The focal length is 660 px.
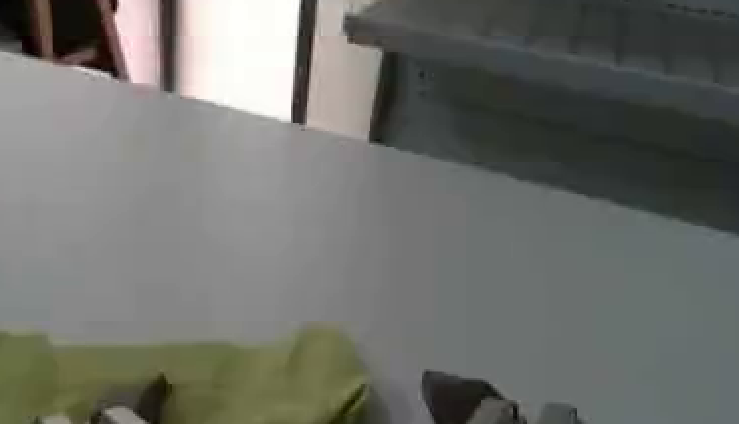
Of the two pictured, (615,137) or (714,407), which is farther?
(615,137)

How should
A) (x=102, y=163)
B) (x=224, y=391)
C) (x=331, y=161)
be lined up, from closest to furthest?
(x=224, y=391), (x=102, y=163), (x=331, y=161)

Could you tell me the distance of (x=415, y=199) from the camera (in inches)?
14.18

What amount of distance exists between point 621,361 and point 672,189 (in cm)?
107.2

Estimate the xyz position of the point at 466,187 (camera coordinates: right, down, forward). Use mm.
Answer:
(53, -13, 383)

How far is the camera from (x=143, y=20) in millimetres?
1769

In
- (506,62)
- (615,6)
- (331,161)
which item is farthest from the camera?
(615,6)

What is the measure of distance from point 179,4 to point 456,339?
5.445 feet

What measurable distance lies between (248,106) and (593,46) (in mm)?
1031

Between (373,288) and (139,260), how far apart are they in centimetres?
10.3

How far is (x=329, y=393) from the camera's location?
228mm

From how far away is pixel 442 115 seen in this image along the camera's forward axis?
132.3 cm

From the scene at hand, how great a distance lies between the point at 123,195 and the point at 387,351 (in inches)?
6.37

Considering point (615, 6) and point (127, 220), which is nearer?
point (127, 220)

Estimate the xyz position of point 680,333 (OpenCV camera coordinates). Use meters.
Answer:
(0.129, 0.052, 0.291)

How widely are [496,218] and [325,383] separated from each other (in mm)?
158

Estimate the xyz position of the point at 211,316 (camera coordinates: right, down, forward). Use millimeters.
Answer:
(-63, 41, 253)

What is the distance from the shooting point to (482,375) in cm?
24.8

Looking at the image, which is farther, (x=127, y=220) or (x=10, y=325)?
(x=127, y=220)

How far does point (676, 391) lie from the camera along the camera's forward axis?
25.8cm

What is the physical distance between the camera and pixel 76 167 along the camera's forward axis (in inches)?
13.42

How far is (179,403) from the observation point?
21.2 centimetres

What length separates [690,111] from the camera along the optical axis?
853mm
